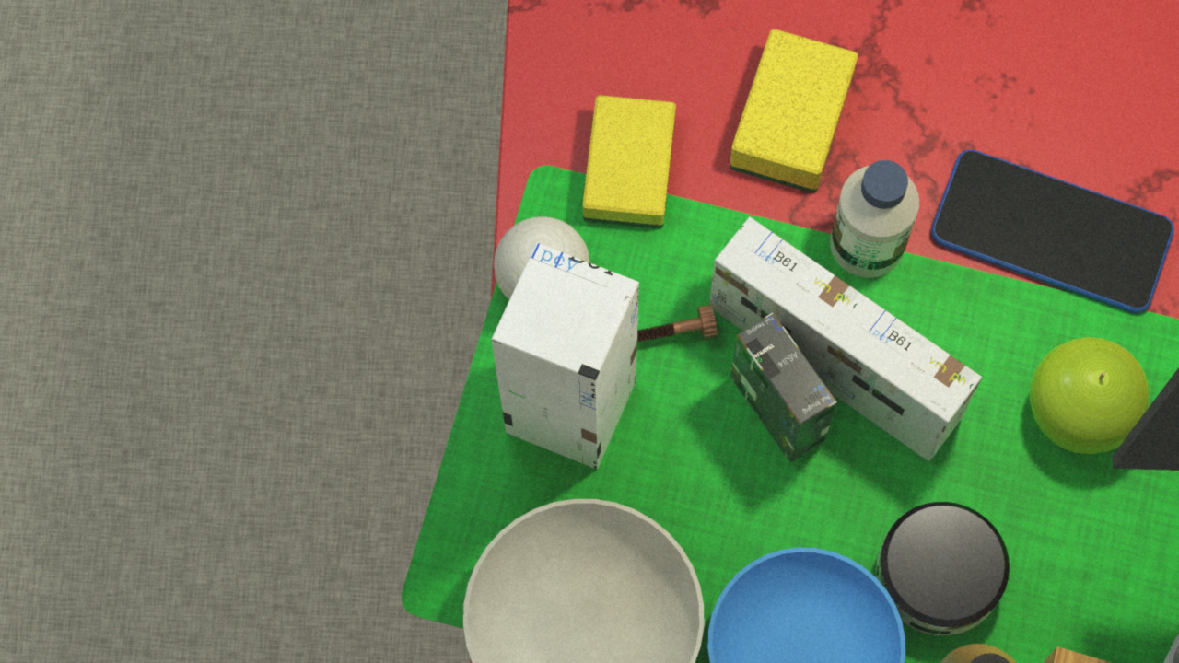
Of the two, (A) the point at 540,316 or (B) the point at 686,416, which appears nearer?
(A) the point at 540,316

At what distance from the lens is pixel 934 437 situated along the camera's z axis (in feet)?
4.759

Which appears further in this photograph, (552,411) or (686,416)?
(686,416)

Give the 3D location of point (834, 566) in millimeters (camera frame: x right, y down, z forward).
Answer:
(163, 156, 1448)

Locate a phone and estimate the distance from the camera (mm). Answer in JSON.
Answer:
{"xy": [1053, 231], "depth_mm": 1545}

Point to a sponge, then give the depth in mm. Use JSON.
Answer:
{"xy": [629, 162], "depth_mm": 1545}

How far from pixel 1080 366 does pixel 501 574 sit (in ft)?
1.339

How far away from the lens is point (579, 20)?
5.302 feet

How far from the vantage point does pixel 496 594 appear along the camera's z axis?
1451 mm

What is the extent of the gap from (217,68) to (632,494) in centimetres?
132.9

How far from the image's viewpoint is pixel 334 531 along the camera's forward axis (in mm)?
2452

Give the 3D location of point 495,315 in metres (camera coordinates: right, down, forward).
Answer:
(-0.067, -0.011, 1.536)

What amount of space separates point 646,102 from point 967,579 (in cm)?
40.8

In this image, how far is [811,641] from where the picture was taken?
57.10 inches

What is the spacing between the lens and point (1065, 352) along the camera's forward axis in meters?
1.457

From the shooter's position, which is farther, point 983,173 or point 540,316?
point 983,173

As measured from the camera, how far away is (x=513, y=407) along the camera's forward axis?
4.728ft

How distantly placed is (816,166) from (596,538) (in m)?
0.306

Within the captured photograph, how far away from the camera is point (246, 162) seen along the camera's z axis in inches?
102.69
